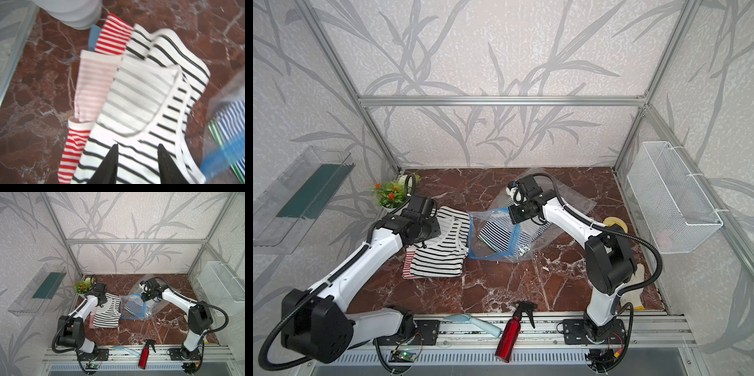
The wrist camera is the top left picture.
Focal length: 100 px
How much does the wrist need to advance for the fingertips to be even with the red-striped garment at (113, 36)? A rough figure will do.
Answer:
0.15 meters.
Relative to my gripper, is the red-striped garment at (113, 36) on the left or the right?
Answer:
Left.
